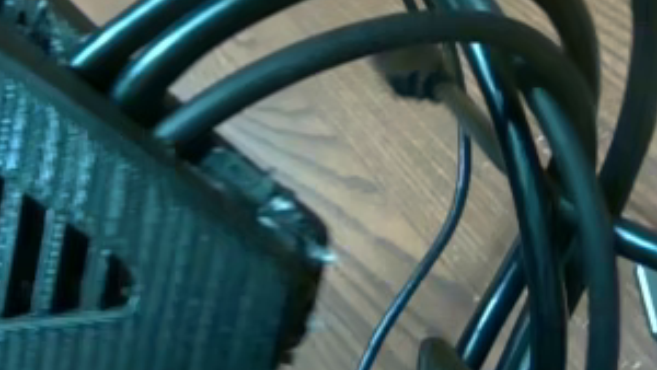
Depth estimate for point [51, 250], please.
[1] 40 mm
[2] 69 mm
-> 2
From the camera, how far is point [281, 149]?
[1] 431 mm
[2] 220 mm
-> 1
I'd like to know which is nearer the camera: point [154, 255] or point [423, 246].
[1] point [154, 255]
[2] point [423, 246]
-> 1
What's the depth of point [95, 279] in this frame?
[1] 17 mm
[2] 34 mm
[3] 141 mm
[4] 69 mm
-> 4
Tell me how far into the scene point [141, 36] sits, measured from the camera.
[1] 74 mm
[2] 149 mm
-> 1
Is point [130, 71] less than 100 mm out from the lens?
[1] Yes
[2] No
-> 1
Calculate the distance from point [95, 279] to point [281, 149].
[1] 364 mm
[2] 966 mm
[3] 593 mm
[4] 223 mm
-> 1
